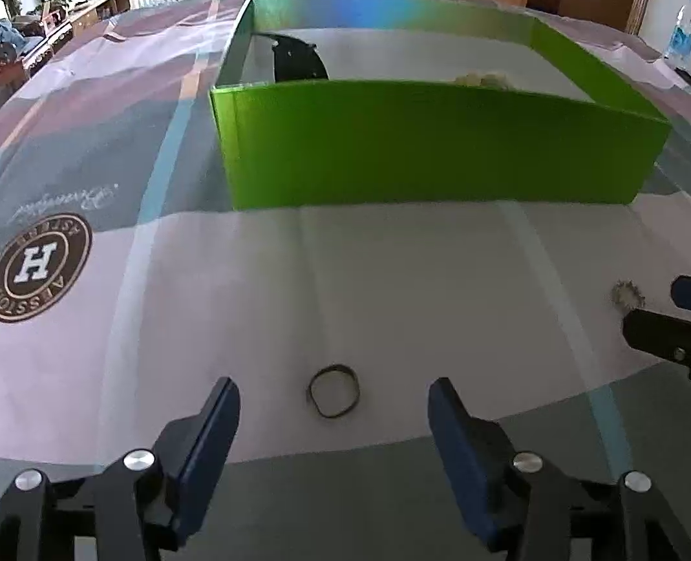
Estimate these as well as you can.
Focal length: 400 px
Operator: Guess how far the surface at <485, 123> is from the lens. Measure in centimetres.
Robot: about 17.7 centimetres
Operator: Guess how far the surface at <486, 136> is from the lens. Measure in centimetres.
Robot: about 18.4 centimetres
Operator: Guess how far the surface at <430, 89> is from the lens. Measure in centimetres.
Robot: about 16.1 centimetres
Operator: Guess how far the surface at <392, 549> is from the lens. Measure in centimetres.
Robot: about 11.3 centimetres
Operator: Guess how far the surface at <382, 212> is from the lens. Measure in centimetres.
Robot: about 21.1 centimetres
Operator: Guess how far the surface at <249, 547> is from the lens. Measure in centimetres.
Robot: about 11.1 centimetres
